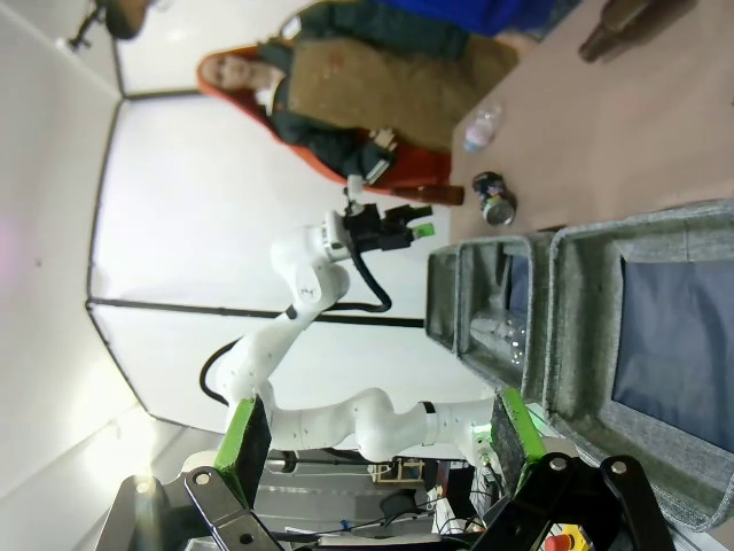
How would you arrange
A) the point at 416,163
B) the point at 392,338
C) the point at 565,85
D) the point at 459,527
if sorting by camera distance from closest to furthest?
the point at 565,85 → the point at 459,527 → the point at 416,163 → the point at 392,338

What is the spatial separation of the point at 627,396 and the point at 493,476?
2.229ft

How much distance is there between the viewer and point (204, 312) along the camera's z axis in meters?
1.549

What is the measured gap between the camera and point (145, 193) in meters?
1.495

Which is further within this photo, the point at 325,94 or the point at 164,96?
the point at 164,96

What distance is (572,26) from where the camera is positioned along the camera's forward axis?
0.489 meters

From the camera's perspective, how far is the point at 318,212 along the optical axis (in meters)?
1.521

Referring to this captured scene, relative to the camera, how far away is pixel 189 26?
1327 mm

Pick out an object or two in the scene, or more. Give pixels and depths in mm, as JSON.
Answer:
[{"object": "basket", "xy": [579, 346], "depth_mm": 426}]

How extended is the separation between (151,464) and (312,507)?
169.5 centimetres

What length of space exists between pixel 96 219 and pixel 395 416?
143.5 cm

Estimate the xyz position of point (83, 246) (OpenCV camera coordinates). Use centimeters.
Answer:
(-151.6, -19.9, 186.2)

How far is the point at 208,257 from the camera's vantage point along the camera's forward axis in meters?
1.536

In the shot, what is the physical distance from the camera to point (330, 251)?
78.1 cm

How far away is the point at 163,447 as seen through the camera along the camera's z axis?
2447 mm

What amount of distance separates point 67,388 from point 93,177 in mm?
1142

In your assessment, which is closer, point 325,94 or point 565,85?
point 565,85

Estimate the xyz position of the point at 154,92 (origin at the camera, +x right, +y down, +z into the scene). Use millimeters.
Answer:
(-901, -806, 1477)
